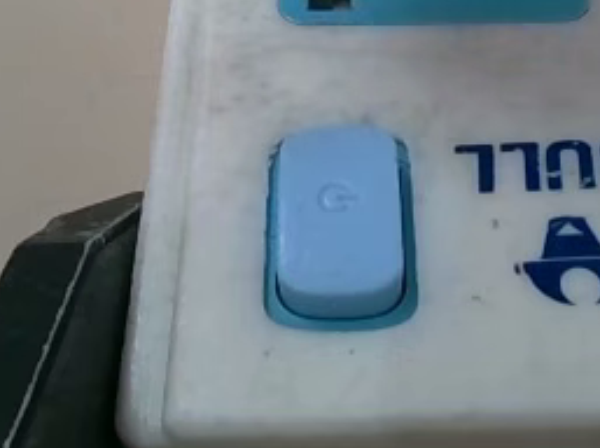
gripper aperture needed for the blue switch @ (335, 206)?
~1.1 cm
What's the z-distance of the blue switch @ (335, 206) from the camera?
~7.8 cm
